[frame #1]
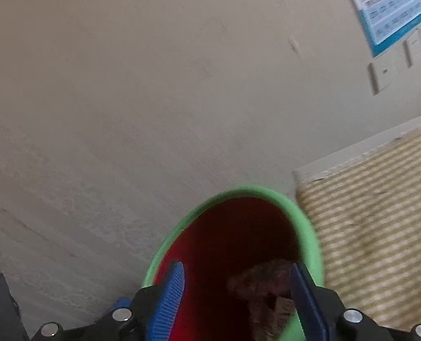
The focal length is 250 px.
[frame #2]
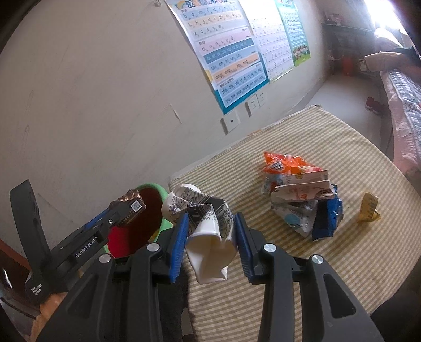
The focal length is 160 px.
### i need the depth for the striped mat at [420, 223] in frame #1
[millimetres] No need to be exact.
The striped mat at [420, 223] in frame #1 has a depth from the camera of 183 mm.

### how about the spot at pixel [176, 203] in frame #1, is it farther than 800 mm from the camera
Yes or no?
No

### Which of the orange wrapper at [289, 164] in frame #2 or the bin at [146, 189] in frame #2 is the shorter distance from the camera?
Looking at the orange wrapper at [289, 164] in frame #2 and the bin at [146, 189] in frame #2, what sits nearer the lens is the orange wrapper.

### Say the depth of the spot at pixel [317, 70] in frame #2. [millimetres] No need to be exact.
The picture puts the spot at pixel [317, 70] in frame #2 at a depth of 1148 mm.

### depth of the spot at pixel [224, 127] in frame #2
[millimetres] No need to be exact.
The distance between the lens and the spot at pixel [224, 127] in frame #2 is 751 mm.

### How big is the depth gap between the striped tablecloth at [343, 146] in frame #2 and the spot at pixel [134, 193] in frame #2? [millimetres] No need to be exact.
The striped tablecloth at [343, 146] in frame #2 is farther from the camera than the spot at pixel [134, 193] in frame #2 by 89 mm.

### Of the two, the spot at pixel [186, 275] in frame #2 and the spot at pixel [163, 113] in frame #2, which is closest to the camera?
Depth-wise, of the spot at pixel [186, 275] in frame #2 and the spot at pixel [163, 113] in frame #2, the nearer is the spot at pixel [186, 275] in frame #2.

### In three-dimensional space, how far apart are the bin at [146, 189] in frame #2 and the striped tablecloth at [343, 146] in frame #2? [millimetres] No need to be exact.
A straight line from the bin at [146, 189] in frame #2 to the striped tablecloth at [343, 146] in frame #2 would be 549 mm long.

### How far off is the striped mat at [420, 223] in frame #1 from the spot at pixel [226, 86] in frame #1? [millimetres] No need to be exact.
The vector from the spot at pixel [226, 86] in frame #1 to the striped mat at [420, 223] in frame #1 has a length of 347 mm.

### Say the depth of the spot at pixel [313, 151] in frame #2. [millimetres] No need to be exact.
In camera coordinates, the spot at pixel [313, 151] in frame #2 has a depth of 333 mm.

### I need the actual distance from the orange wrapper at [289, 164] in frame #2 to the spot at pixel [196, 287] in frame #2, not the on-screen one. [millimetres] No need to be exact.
Between the orange wrapper at [289, 164] in frame #2 and the spot at pixel [196, 287] in frame #2, the distance is 292 mm.

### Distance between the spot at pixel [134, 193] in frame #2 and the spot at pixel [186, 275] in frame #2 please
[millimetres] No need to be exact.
The estimated distance from the spot at pixel [186, 275] in frame #2 to the spot at pixel [134, 193] in frame #2 is 179 mm.

